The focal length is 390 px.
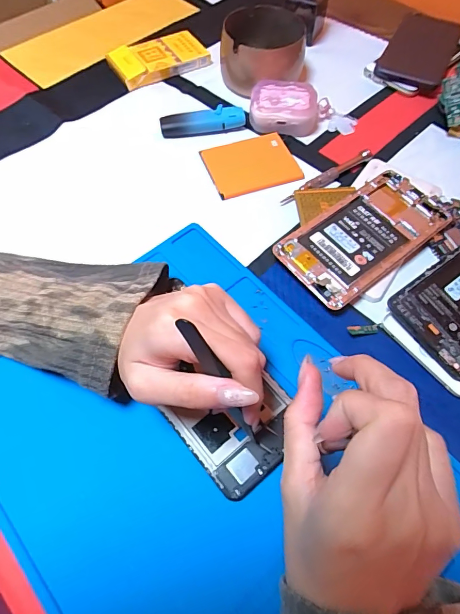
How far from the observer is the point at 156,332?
18.6 centimetres

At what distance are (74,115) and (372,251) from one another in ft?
1.048

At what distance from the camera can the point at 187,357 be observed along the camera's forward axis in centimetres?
18.7

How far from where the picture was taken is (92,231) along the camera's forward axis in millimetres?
509

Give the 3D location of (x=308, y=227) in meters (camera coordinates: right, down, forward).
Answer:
(0.062, -0.063, 0.315)

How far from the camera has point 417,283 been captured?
296mm

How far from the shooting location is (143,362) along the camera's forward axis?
0.665ft

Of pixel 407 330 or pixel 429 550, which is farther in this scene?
pixel 407 330

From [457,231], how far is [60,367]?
12.80 inches

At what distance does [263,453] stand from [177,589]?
87 millimetres

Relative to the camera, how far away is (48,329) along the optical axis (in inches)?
9.45

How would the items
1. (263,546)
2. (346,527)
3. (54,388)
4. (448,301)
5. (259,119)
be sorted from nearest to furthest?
(346,527) < (263,546) < (54,388) < (448,301) < (259,119)

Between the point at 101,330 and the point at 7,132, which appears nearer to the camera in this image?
the point at 101,330

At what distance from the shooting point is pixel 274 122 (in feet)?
1.261

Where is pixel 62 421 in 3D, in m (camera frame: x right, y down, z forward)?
(-0.109, 0.075, 0.253)

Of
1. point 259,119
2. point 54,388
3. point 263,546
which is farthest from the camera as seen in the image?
point 259,119

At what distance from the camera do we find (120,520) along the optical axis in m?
0.230

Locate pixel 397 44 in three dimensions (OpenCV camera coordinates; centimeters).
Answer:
(19.3, -30.1, 46.2)

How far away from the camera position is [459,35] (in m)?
0.465

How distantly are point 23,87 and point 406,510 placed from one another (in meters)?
0.509

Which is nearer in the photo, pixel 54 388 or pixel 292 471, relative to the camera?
pixel 292 471

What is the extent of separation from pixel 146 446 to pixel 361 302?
0.189 meters

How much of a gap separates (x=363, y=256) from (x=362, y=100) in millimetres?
225
